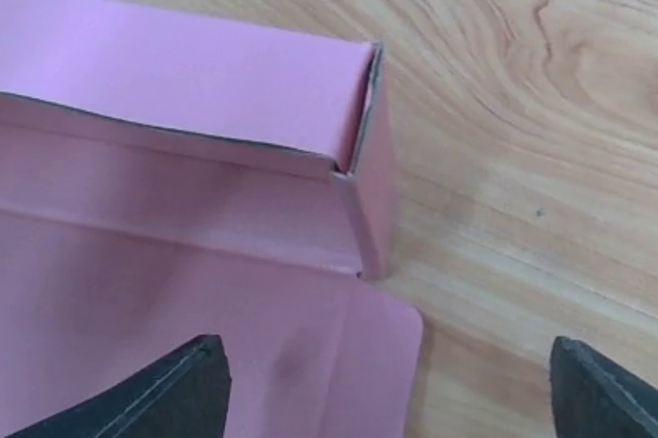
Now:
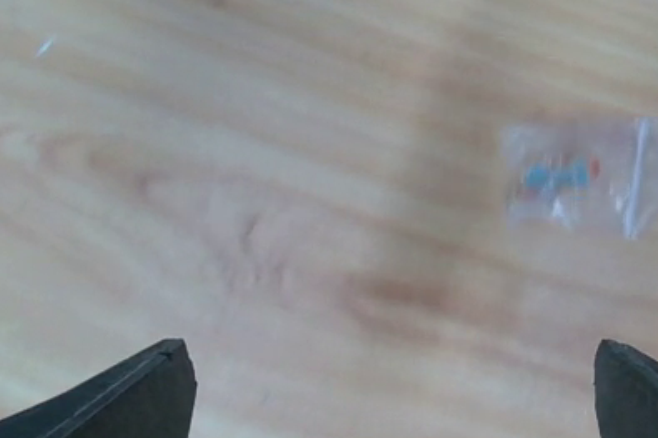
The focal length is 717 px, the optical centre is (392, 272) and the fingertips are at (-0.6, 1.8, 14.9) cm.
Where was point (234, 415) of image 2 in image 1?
[496, 231]
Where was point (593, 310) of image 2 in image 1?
out of view
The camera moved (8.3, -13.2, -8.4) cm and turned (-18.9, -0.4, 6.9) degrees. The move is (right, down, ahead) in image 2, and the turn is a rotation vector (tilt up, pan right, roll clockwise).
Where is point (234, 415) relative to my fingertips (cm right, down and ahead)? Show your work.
In image 1: (496, 231)
Lens distortion: small
With the camera's turn undone = (496, 231) rotated by (18.9, 0.4, -6.9) degrees = (489, -34)
Shift in y = -34 - 415 = -449 px
Pixels from centre = -34 - 272 = -306 px
Depth = (focal length * move down - pixels from centre * move ahead) / shift = (717 * (-13.2) - (-306) * (-8.4)) / (-449) = (-9464.4 - 2570.4) / (-449) = -12034.8 / (-449) = 26.8 cm
Right of the camera = (x - centre x) * depth / focal length = (234 - 392) * 26.8 / 717 = -5.9 cm
Down from the camera = (y - centre y) * depth / focal length = (415 - 272) * 26.8 / 717 = 5.3 cm
From the fingertips = (right, down, depth) - fingertips = (-5.9, 5.3, 26.8) - (-0.6, 1.8, 14.9) = (-5.3, 3.5, 11.9) cm
Would closing now pinch that exact spot? no
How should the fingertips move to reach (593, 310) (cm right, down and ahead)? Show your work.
In image 1: out of view, so can't triangulate
Depth by eye: about 25.7 cm
Right of the camera = (x - centre x) * depth / focal length = (593 - 392) * 25.7 / 717 = 7.2 cm
Down from the camera = (y - centre y) * depth / focal length = (310 - 272) * 25.7 / 717 = 1.4 cm
From the fingertips = (right, down, depth) - fingertips = (7.2, 1.4, 25.7) - (-0.6, 1.8, 14.9) = (7.8, -0.4, 10.8) cm
Would closing now pinch that exact spot? no
